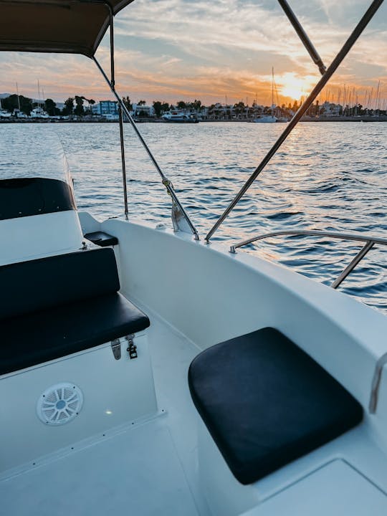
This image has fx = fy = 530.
<question>Let's figure out how wide the speaker grille is.</question>
<answer>The speaker grille: about 0.18 m.</answer>
<question>How far is the black bench cushion at column 267, row 402 from where the picture was taken?</question>
<answer>Estimated at 1.49 m.</answer>
<question>Not the length, the width: how wide is the black bench cushion at column 267, row 402?</question>
<answer>Probably around 0.47 m.</answer>
<question>Which would the camera see as farther away: the stainless steel support pole at column 149, row 153 or the speaker grille?</question>
<answer>The stainless steel support pole, I'd say.</answer>
